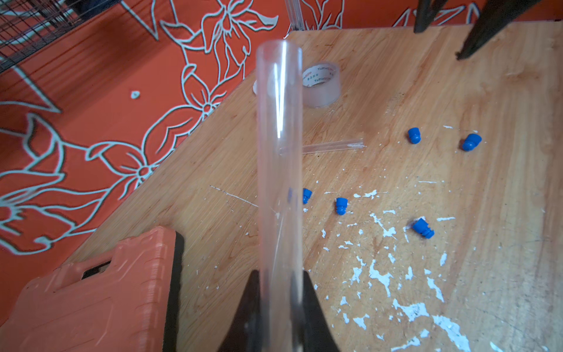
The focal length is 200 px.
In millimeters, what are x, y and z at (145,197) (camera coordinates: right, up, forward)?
(-318, -58, 448)

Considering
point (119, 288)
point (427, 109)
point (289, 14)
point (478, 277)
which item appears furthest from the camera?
point (289, 14)

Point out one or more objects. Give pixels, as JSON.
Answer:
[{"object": "clear test tube", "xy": [278, 152]}]

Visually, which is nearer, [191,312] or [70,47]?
[191,312]

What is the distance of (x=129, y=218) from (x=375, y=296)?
485mm

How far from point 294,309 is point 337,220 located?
0.224m

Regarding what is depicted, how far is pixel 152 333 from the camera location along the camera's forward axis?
0.228m

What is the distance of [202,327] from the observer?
0.262m

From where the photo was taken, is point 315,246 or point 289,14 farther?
point 289,14

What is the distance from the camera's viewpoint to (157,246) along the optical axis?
29.0cm

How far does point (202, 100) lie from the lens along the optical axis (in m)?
0.570

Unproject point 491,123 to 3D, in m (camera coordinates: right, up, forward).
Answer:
(0.306, 0.065, 0.291)

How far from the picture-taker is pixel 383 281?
22.8cm

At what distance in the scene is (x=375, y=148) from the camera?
32.9 centimetres

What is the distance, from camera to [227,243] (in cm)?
31.9

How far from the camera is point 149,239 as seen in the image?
0.300 m

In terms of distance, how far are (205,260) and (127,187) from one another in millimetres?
333

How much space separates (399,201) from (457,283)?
3.89 inches
